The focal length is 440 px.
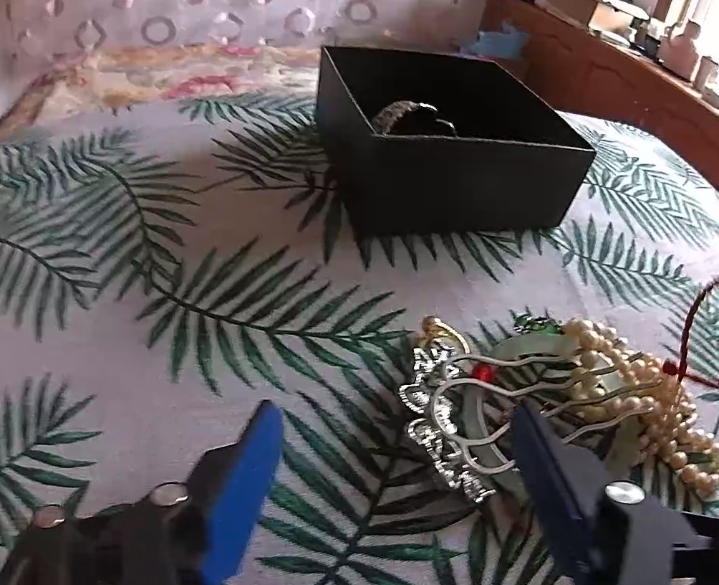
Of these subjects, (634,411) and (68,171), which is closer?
(634,411)

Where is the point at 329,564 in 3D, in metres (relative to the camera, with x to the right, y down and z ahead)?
(-0.011, 0.081, 0.114)

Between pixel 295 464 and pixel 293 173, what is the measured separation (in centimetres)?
16.7

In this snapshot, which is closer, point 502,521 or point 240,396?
point 502,521

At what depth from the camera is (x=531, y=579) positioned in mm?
113

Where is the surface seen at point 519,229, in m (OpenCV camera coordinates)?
(0.090, -0.036, 0.236)

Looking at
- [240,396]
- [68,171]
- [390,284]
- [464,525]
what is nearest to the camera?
[464,525]

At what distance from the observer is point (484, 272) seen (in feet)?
0.685

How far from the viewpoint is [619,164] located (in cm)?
33.4

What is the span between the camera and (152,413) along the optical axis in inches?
5.46

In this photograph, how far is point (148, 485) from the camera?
12.1 cm

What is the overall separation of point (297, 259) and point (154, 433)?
9.9cm

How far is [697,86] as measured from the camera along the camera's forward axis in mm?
1126

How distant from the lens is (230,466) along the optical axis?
0.274 feet

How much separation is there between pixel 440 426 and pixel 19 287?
0.644ft

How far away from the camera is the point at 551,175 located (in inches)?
8.17

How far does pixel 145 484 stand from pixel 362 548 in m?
0.072

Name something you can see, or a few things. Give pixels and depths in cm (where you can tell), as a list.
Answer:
- bracelet [406,112]
- silver hair comb [449,424]: 14.2 cm
- pearl necklace [649,388]
- open black box [449,145]: 18.1 cm
